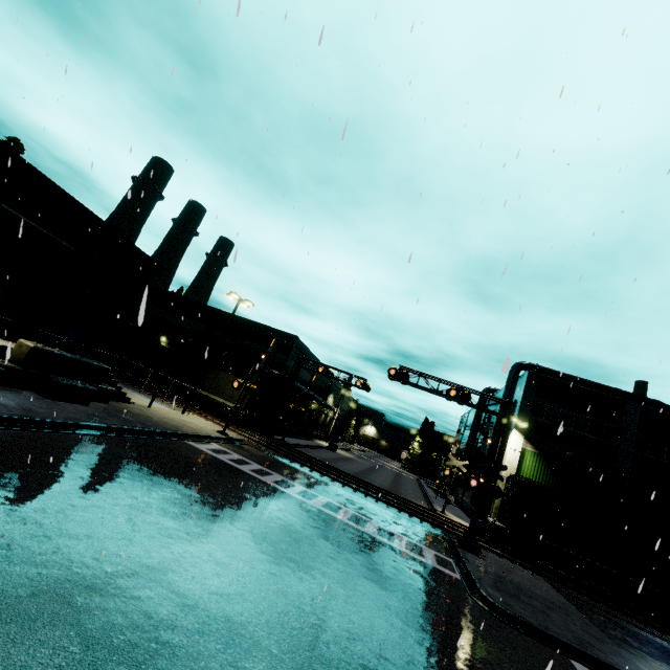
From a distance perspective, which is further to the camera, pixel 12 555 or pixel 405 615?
pixel 405 615

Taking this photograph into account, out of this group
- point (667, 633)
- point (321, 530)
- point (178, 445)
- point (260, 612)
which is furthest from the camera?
point (667, 633)

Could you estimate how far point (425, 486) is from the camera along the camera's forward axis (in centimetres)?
5572

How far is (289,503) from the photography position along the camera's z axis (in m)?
14.5

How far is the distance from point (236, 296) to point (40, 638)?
933 inches

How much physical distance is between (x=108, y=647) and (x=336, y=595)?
5.42 m

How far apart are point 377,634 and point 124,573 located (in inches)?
212

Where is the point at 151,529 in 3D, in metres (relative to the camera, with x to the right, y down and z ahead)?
(-4.27, 4.51, 7.79)

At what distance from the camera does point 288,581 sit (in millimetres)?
7988

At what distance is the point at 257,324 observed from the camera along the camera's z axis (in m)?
39.1

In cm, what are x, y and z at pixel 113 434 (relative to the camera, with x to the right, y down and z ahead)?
(-896, 405, 1355)

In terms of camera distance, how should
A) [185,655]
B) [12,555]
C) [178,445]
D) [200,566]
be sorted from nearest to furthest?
1. [185,655]
2. [12,555]
3. [200,566]
4. [178,445]

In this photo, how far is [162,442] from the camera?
15852 mm

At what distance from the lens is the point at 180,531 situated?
324 inches

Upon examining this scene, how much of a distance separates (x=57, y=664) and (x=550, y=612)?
654 inches

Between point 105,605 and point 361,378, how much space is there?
28826 millimetres

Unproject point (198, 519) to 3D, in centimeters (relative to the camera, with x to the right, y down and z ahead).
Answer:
(-378, 511, 927)

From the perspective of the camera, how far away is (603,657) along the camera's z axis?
35.3 feet

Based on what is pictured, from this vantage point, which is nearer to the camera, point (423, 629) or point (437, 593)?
point (423, 629)

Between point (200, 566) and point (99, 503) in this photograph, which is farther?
point (99, 503)

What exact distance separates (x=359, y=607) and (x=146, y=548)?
5.17m

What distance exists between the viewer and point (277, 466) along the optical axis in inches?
853

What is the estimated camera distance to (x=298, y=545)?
33.9 ft
